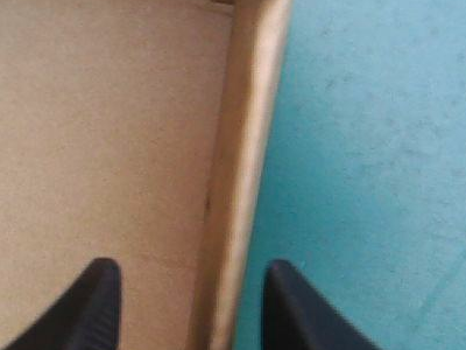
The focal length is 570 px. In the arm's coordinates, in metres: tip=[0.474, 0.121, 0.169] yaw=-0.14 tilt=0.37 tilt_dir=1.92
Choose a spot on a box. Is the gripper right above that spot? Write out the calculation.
Box: at (43, 70)
Where the gripper would land: (226, 232)
Offset right in the image ≈ -0.068 m
Offset up in the image ≈ 0.056 m
Image right, in the arm's axes = (cos(yaw), sin(yaw)) = (cos(-0.14), sin(-0.14)) = (0.990, -0.140)
Image up, in the arm's axes = (-sin(yaw), cos(yaw)) = (0.140, 0.990)
Move = offset right × image right + offset up × image up = -0.068 × (0.990, -0.140) + 0.056 × (0.140, 0.990) = (-0.059, 0.065) m
New position = tip + move = (0.474, 0.121) + (-0.059, 0.065) = (0.415, 0.186) m
Distance to move = √((-0.059)² + 0.065²) = 0.088 m
Lined up (within 0.02 m)? 0.088 ≥ 0.02, so no
